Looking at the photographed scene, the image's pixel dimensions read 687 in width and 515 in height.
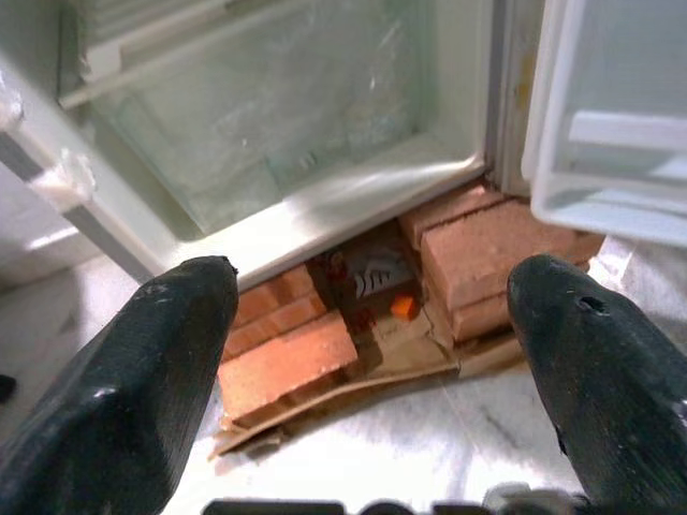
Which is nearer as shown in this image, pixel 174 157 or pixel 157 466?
pixel 157 466

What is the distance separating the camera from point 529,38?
388 millimetres

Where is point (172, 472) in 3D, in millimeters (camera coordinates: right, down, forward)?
(-28, 35, 69)

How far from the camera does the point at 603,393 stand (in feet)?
0.22

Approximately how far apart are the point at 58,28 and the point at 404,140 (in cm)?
42.5

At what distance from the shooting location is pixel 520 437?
597 mm

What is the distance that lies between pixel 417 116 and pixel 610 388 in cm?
57.0

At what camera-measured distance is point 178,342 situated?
6.8cm

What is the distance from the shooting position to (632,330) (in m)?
0.07

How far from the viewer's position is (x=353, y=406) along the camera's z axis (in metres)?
0.67

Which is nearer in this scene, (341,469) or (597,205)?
(597,205)

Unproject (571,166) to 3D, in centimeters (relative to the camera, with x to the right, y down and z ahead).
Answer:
(20.2, -8.1, 38.5)

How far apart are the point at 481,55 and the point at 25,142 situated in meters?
0.41

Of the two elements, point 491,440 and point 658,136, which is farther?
point 491,440

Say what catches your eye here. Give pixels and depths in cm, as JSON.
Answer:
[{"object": "bricks", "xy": [283, 358], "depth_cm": 65.7}]

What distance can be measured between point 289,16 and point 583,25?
265 mm

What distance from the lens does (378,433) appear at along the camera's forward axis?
24.99 inches

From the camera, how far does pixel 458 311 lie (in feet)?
1.88
